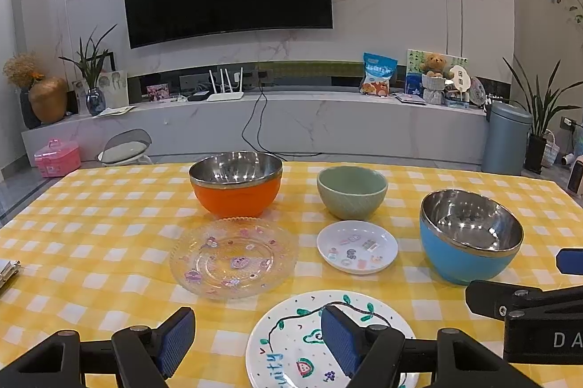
Depth of the orange bowl at (232, 185) from the viewer? Answer: 385 mm
What's the grasp width for the orange bowl at (232, 185)? Answer: 111 mm
what's the real distance the orange bowl at (232, 185) to the blue bowl at (489, 231) Answer: 309 mm
From this vantage point, how far off is the blue bowl at (489, 231)? Answer: 314 mm
